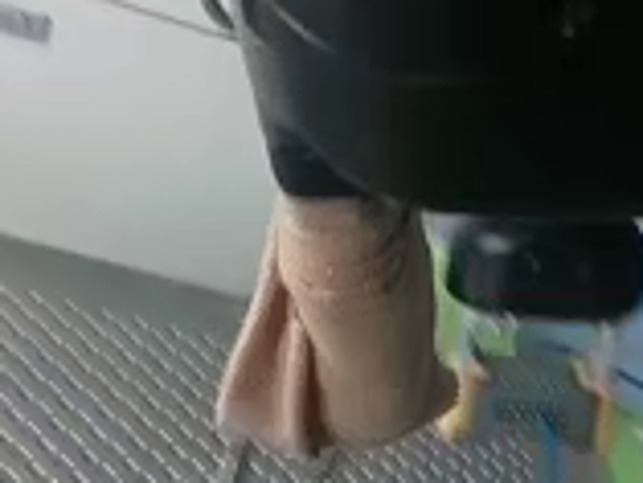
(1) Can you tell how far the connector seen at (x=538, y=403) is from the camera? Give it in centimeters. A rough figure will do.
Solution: 44 centimeters
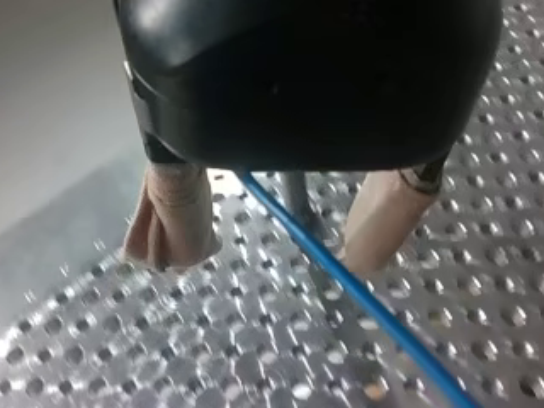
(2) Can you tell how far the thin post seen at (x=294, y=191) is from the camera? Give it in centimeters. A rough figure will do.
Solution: 24 centimeters
